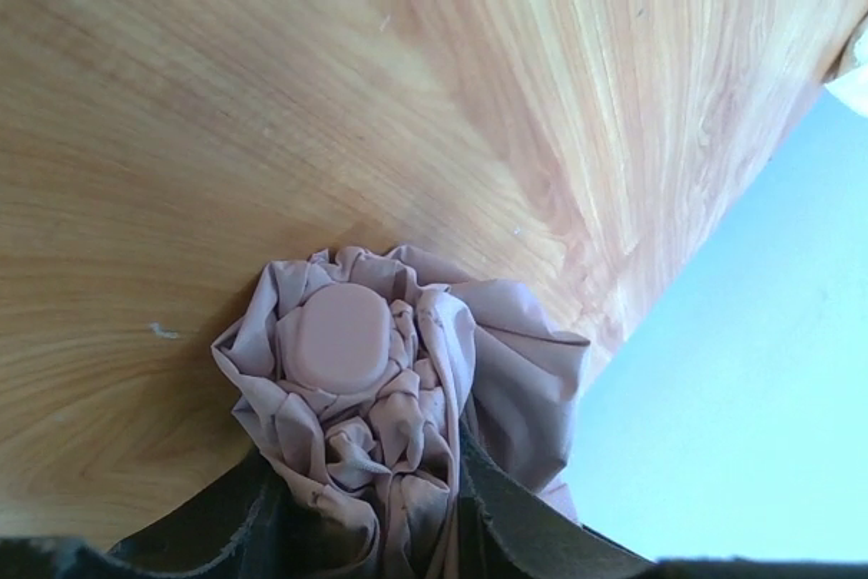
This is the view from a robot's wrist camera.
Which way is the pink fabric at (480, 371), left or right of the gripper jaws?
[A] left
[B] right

[B] right

